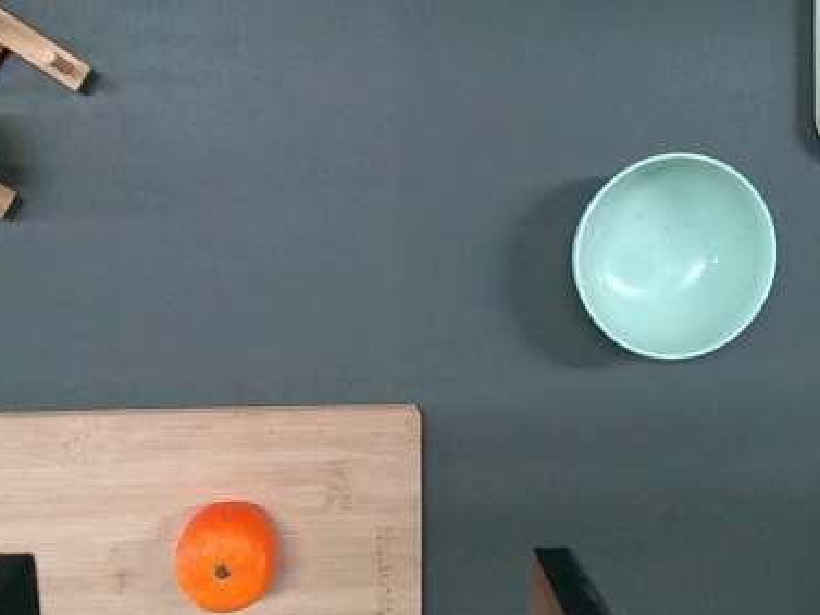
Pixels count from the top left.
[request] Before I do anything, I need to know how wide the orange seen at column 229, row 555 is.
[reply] approx. 67mm
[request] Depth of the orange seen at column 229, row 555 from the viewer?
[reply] approx. 535mm
